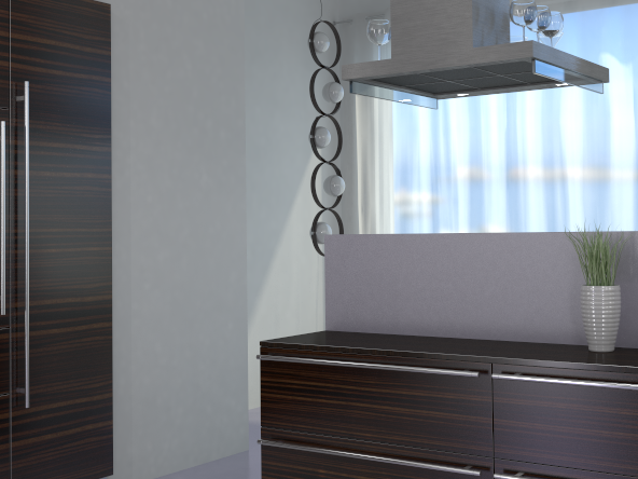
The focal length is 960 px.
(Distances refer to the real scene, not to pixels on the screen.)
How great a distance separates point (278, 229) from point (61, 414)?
3051mm

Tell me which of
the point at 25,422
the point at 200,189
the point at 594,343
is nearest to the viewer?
the point at 594,343

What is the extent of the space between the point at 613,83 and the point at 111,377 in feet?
13.1

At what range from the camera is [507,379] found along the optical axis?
11.1 feet

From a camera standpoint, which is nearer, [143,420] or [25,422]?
[25,422]

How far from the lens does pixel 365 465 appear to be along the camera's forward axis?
380 centimetres

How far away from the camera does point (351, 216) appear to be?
8016 millimetres

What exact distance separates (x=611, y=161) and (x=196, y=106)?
3.02 meters

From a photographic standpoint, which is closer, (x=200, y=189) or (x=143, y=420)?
(x=143, y=420)

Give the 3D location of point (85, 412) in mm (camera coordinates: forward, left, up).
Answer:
(4821, 1143, -847)

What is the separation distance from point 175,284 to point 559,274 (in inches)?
93.8

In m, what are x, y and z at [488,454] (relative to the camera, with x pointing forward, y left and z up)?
(3.47, -0.62, -0.78)

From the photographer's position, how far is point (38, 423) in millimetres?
4604

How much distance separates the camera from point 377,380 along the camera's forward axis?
3.76 metres

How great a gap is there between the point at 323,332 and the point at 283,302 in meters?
3.15

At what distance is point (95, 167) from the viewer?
4863mm

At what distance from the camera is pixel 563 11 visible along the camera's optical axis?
686cm

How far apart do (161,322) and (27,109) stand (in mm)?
1420

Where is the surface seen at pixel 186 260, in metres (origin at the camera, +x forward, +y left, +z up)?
(5.46, 0.74, -0.12)

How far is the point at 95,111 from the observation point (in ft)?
15.9

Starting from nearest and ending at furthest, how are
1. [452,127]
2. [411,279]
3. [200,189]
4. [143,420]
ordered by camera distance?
[411,279] < [143,420] < [200,189] < [452,127]

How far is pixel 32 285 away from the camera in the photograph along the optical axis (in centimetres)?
457

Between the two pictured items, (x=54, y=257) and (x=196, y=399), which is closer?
(x=54, y=257)
